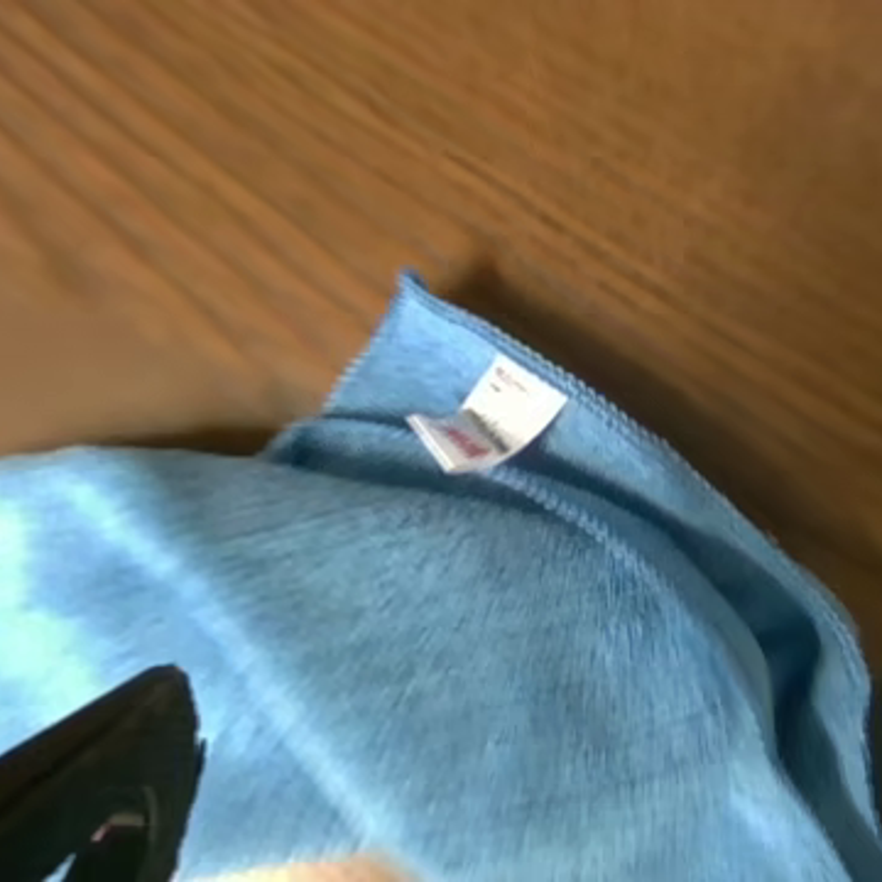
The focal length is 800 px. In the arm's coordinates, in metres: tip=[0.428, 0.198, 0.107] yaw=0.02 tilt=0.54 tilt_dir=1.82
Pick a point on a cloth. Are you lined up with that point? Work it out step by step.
Cloth: pixel (518, 660)
Going straight down, the gripper lands at: (575, 621)
Error right in the image: about -0.013 m
Error up in the image: about -0.010 m
Image right, in the arm's axes = (cos(yaw), sin(yaw)) = (cos(0.02), sin(0.02)) = (1.000, 0.020)
Image up, in the arm's axes = (-sin(yaw), cos(yaw)) = (-0.020, 1.000)
Move = error right * image right + error up * image up = -0.013 * (1.000, 0.020) + (-0.010) * (-0.020, 1.000) = (-0.013, -0.010) m
Target = tip + move = (0.428, 0.198) + (-0.013, -0.010) = (0.415, 0.188) m
Distance to move = sqrt((-0.013)^2 + (-0.010)^2) = 0.016 m
Lined up (within 0.02 m)? 0.016 < 0.02, so yes
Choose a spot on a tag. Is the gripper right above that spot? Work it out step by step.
Tag: pixel (474, 439)
Going straight down, the gripper lands at: (575, 621)
Error right in the image: about -0.026 m
Error up in the image: about 0.045 m
Image right, in the arm's axes = (cos(yaw), sin(yaw)) = (cos(0.02), sin(0.02)) = (1.000, 0.020)
Image up, in the arm's axes = (-sin(yaw), cos(yaw)) = (-0.020, 1.000)
Move = error right * image right + error up * image up = -0.026 * (1.000, 0.020) + 0.045 * (-0.020, 1.000) = (-0.027, 0.044) m
Target = tip + move = (0.428, 0.198) + (-0.027, 0.044) = (0.401, 0.242) m
Distance to move = sqrt((-0.027)^2 + 0.044^2) = 0.052 m
Lined up (within 0.02 m)? 0.052 >= 0.02, so no
